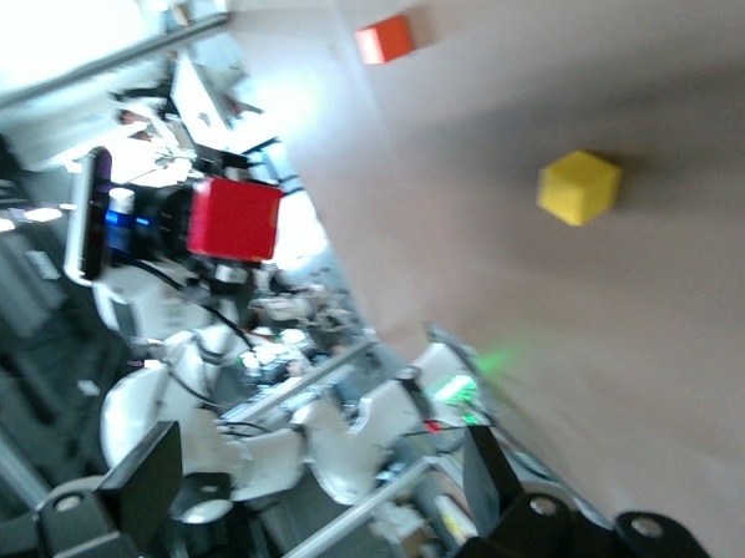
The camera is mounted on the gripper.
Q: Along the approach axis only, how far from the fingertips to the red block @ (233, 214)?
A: 12.5 cm
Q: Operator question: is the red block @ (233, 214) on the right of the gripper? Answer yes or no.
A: no
